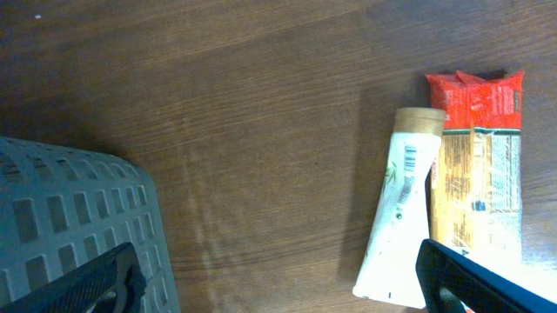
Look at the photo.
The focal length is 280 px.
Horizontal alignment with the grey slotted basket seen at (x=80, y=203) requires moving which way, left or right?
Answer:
Left
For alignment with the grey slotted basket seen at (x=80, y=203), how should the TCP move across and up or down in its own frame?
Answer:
0.155 meters to the left / 0.056 meters down
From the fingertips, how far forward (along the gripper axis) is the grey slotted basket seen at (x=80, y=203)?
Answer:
Approximately 0.109 meters
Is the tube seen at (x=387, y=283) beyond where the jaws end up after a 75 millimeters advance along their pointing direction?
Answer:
Yes
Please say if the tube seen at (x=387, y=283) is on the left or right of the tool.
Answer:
Right
